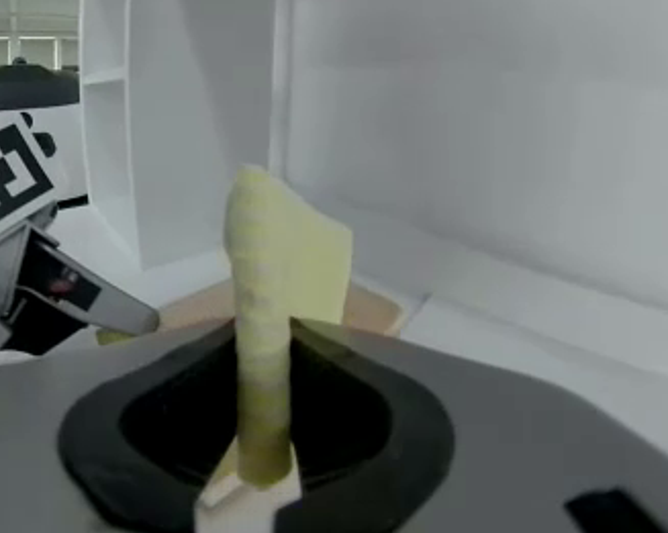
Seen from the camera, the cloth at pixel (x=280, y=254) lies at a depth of 3.9 inches.
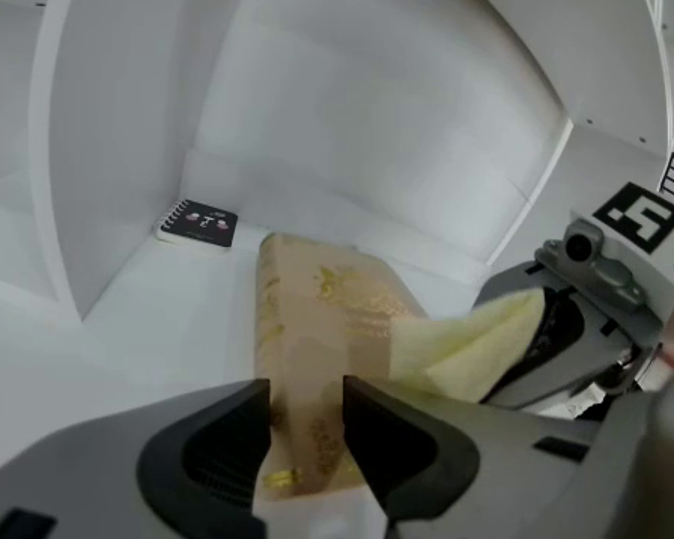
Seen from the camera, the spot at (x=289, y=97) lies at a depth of 10.5 inches.
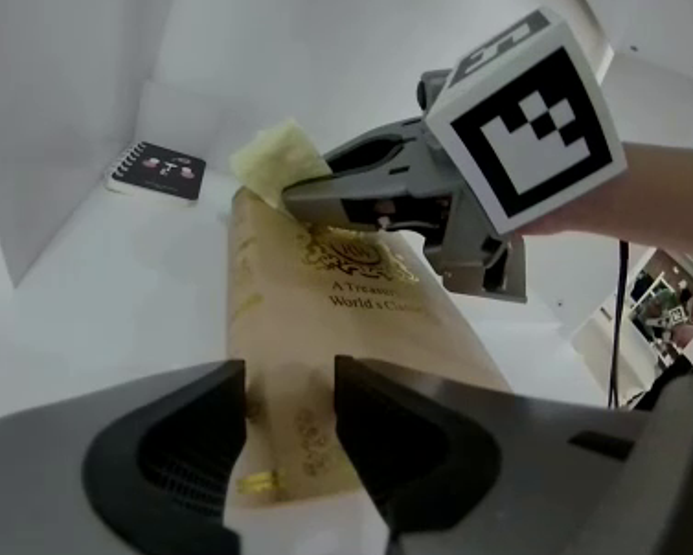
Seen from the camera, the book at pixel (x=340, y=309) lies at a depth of 6.2 inches.
